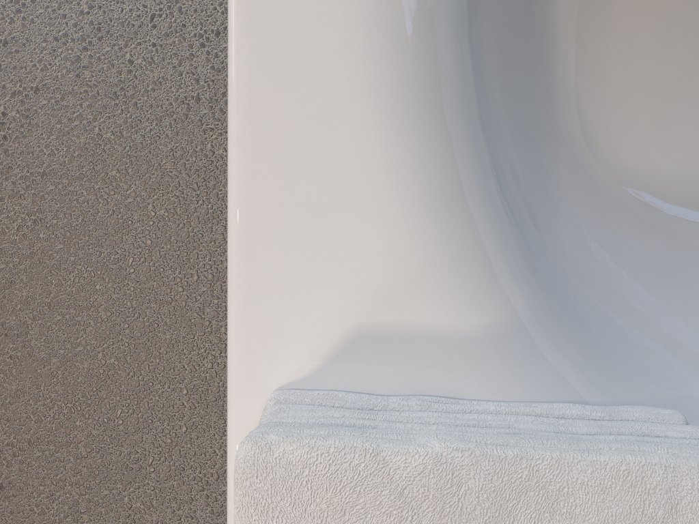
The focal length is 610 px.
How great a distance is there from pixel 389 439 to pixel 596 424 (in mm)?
158

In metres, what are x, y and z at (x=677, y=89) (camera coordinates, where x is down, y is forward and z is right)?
(-0.26, 0.94, 0.51)

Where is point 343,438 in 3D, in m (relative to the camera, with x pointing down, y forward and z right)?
(0.10, 0.33, 0.00)

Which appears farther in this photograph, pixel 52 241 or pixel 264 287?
pixel 52 241

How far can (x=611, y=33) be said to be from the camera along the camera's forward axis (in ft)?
3.07

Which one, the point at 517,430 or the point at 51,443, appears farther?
the point at 51,443

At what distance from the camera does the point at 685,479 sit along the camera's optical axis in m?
0.32

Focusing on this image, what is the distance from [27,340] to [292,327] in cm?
69

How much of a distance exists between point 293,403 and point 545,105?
642 mm

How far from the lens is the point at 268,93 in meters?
0.46

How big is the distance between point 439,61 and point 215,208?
561mm

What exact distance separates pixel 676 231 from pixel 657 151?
0.13m

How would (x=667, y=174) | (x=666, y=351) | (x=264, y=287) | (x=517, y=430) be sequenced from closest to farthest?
1. (x=517, y=430)
2. (x=264, y=287)
3. (x=666, y=351)
4. (x=667, y=174)

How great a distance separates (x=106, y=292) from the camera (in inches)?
37.7

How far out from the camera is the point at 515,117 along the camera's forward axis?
2.67 ft

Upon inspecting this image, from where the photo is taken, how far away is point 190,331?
959 mm

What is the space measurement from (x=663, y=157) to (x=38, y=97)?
3.23 ft

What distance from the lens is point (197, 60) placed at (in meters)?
0.96

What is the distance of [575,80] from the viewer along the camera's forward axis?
0.92 m

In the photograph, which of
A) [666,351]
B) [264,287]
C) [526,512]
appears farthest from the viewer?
[666,351]

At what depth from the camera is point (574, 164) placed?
90 centimetres

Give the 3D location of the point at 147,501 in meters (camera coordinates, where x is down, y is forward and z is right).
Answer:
(0.39, 0.96, -0.32)

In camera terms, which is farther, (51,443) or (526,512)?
(51,443)
